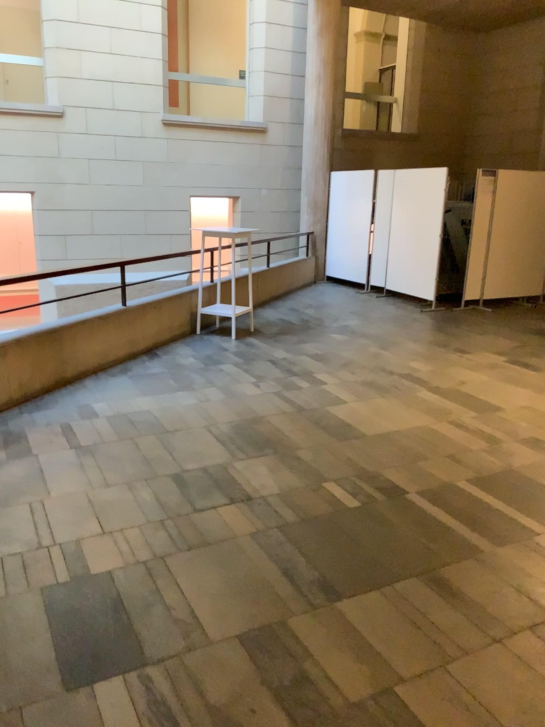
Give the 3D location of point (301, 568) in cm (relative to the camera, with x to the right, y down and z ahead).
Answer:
(13, 94, 268)

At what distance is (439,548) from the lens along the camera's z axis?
287 cm

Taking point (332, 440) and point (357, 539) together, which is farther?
point (332, 440)

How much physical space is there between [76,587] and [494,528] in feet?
6.56

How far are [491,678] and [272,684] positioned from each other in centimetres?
76

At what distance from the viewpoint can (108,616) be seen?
234cm

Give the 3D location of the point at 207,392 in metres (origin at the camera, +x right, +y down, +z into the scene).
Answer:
(-0.52, 0.29, 4.87)

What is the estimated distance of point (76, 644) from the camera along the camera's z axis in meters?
2.19

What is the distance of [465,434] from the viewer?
13.8ft

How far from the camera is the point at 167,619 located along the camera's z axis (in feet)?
7.66

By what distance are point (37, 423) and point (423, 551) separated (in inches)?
108

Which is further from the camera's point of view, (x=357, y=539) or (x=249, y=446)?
(x=249, y=446)

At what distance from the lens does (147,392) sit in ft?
15.8

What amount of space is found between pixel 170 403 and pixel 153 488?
1320mm

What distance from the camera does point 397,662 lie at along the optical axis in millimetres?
2158

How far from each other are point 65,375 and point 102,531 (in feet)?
7.62

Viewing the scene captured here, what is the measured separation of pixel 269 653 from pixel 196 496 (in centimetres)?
121

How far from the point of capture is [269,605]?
2.43 metres

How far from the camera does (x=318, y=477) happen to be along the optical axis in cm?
356

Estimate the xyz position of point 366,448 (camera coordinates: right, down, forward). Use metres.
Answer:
(0.62, 0.61, 3.96)
